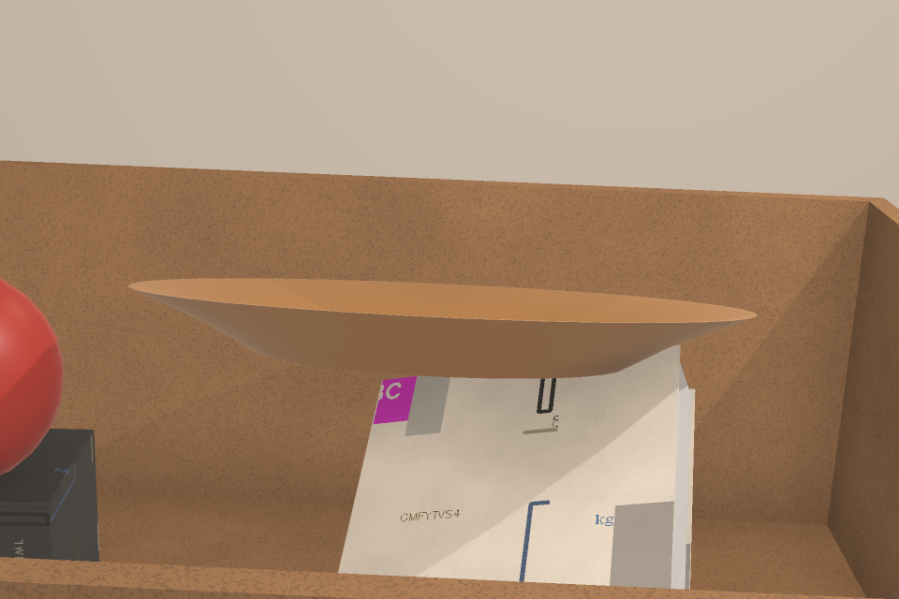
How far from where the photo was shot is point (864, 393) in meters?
0.621

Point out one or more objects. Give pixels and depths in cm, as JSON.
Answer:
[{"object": "plate", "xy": [439, 334], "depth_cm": 40.8}]

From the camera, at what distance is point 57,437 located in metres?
0.555

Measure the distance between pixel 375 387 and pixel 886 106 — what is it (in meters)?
3.559

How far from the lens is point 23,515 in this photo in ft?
1.629

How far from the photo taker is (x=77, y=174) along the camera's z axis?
0.634m

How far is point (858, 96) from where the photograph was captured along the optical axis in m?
3.911

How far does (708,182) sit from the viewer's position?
4017 mm

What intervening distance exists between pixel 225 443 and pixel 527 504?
0.256 meters

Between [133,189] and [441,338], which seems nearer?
[441,338]

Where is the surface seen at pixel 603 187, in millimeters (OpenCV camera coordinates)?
(73, -53, 635)

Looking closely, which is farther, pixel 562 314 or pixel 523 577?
pixel 562 314

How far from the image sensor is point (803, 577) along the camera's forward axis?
0.622m

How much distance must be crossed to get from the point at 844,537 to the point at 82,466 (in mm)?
356

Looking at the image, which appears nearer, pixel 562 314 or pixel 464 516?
pixel 464 516

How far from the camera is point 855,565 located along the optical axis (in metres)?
0.624

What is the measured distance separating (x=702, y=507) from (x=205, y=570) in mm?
449

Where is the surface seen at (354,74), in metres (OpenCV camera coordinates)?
(-0.284, -0.674, 4.009)
